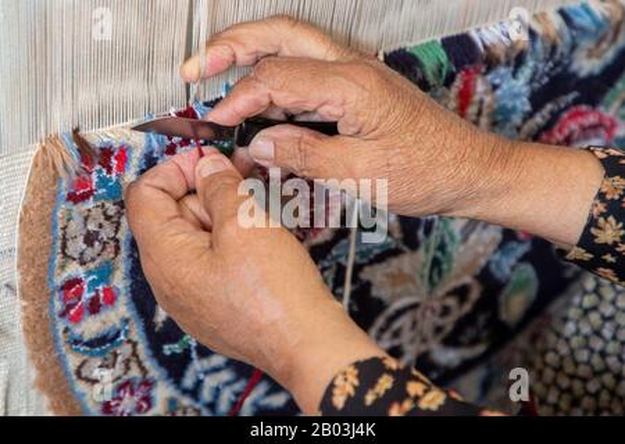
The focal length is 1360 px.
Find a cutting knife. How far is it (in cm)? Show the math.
Position in the image: (224, 132)
Opposite edges: (132, 128), (338, 128)
Size in the image = 338 - 132 = 206 px
True size: about 11.5 cm
Depth = focal length * true size / size in the image = 1360 * 11.5 / 206 = 75.9 cm
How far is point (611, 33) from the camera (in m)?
0.986
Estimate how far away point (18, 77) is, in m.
0.729
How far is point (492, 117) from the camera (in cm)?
96.4
